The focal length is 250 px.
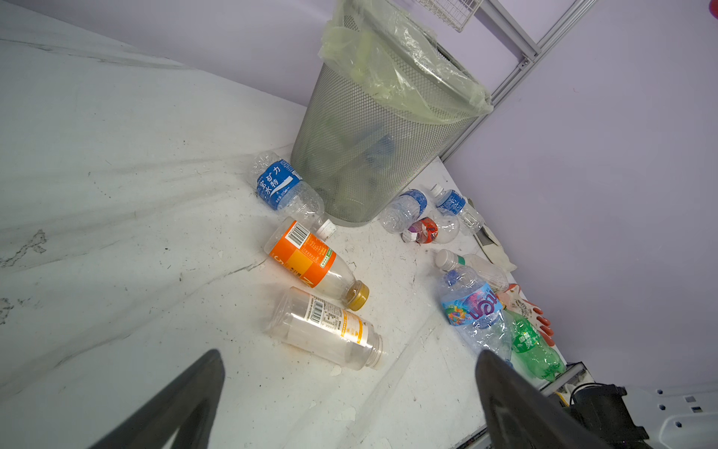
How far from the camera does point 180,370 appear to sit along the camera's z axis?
9.95 inches

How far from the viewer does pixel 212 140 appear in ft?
1.449

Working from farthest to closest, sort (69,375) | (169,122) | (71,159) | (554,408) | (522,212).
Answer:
(522,212)
(169,122)
(71,159)
(69,375)
(554,408)

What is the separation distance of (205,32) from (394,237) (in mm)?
549

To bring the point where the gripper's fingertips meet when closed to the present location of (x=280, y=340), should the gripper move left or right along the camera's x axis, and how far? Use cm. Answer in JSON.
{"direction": "left", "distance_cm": 8.5}

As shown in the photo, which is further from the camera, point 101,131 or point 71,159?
point 101,131

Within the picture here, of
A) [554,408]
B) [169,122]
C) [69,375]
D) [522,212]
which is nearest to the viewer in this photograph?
[554,408]

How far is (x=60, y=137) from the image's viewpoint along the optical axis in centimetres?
31.7

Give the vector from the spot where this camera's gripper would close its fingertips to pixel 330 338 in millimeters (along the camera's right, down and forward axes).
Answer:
(-24, 77, 199)

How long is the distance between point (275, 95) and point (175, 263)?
1.595 feet

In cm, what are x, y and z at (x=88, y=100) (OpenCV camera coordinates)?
(-38.1, -16.2, 36.4)

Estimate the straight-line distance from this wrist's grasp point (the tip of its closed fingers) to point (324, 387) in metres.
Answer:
0.262

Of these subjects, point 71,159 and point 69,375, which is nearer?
point 69,375

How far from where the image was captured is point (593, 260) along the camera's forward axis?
0.645 metres

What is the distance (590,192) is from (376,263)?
62.1 centimetres

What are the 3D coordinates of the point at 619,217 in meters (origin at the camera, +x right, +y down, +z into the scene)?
(0.648, -0.008, 0.611)

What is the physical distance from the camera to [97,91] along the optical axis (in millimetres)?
381

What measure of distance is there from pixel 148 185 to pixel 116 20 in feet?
1.155

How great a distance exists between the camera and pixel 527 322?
518mm

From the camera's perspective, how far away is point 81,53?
40.4 centimetres

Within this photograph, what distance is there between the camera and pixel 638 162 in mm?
591

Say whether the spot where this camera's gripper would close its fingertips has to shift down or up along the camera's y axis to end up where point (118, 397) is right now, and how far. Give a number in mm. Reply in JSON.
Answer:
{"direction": "down", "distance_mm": 95}

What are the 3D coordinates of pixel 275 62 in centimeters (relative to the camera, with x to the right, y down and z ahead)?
(-17.9, -34.3, 58.6)

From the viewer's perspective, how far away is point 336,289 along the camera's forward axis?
0.356 metres

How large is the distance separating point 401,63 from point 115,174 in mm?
378

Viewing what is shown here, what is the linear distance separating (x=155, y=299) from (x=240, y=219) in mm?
143

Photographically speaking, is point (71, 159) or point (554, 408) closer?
point (554, 408)
